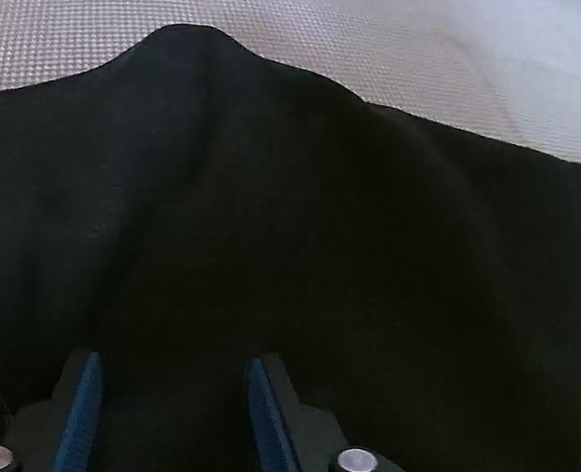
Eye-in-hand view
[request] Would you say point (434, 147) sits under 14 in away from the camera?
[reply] Yes.
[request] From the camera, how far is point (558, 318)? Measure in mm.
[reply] About 183 mm.
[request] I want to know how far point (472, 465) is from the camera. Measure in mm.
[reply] About 135 mm.
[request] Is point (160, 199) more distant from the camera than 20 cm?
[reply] No.
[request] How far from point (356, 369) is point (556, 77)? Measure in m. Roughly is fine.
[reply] About 0.31 m.
